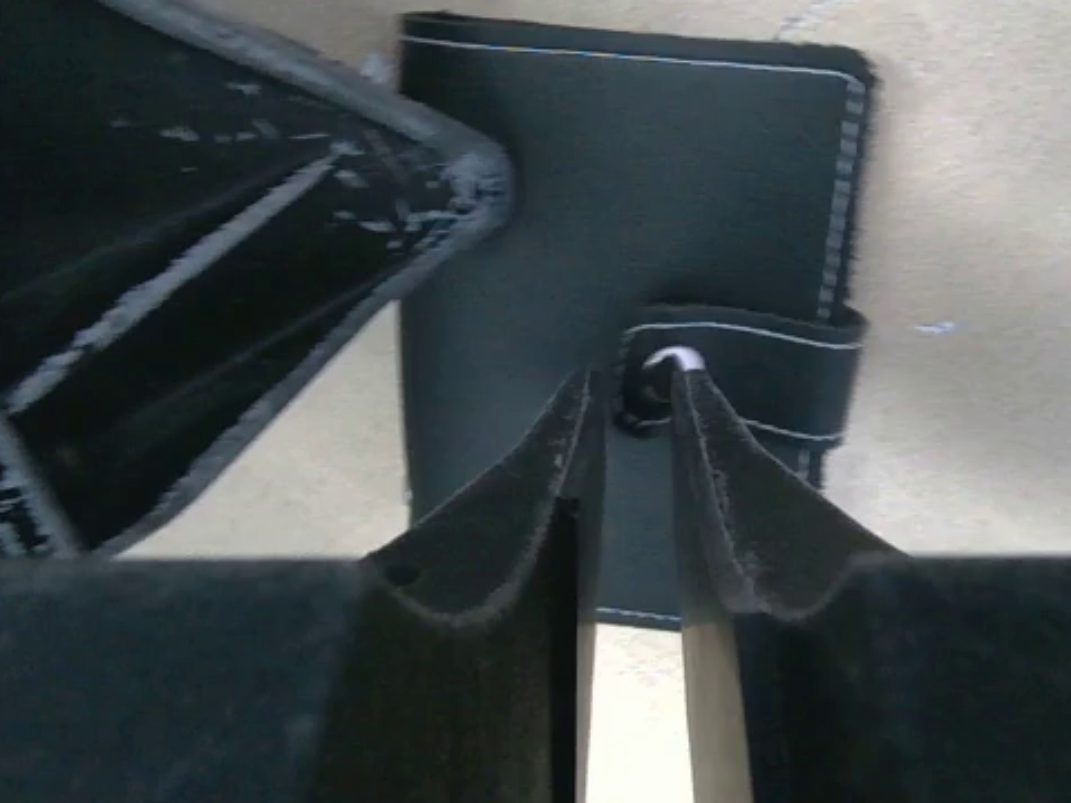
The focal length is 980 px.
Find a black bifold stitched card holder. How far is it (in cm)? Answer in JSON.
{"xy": [685, 139], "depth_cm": 15.3}
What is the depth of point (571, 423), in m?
0.117
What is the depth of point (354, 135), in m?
0.122
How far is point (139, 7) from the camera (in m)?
0.090
